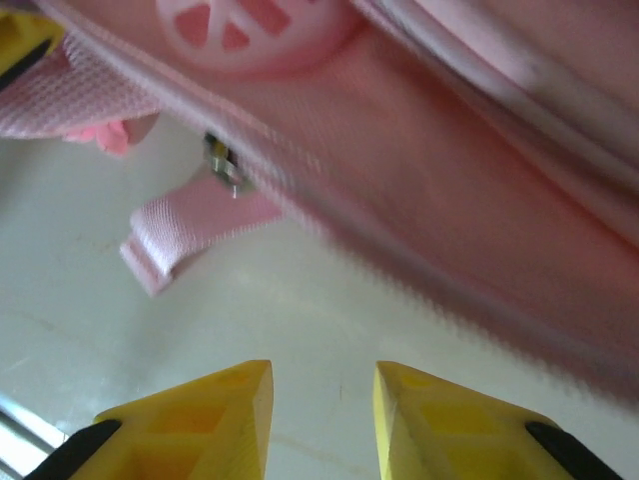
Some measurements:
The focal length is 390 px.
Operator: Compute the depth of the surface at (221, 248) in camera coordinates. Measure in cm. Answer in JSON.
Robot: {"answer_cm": 15}
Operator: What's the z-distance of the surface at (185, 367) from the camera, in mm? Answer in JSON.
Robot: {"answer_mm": 167}
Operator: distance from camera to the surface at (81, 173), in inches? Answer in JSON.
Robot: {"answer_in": 7}
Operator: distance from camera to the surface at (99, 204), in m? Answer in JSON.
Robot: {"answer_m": 0.17}
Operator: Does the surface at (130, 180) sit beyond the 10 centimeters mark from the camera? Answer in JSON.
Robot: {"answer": true}
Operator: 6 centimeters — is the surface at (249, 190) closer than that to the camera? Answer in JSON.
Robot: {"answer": false}
